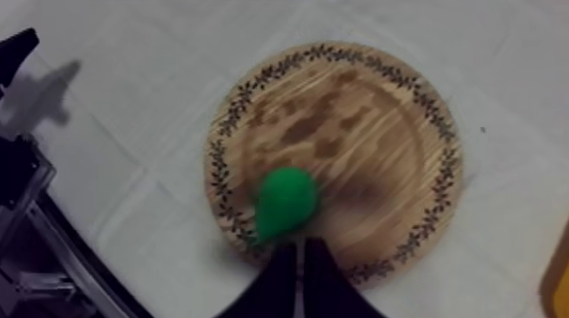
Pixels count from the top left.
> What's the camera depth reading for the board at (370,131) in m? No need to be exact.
0.47 meters
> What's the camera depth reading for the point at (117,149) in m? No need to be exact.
0.51 meters
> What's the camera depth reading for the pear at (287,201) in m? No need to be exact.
0.41 meters
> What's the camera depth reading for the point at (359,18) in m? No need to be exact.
0.51 meters
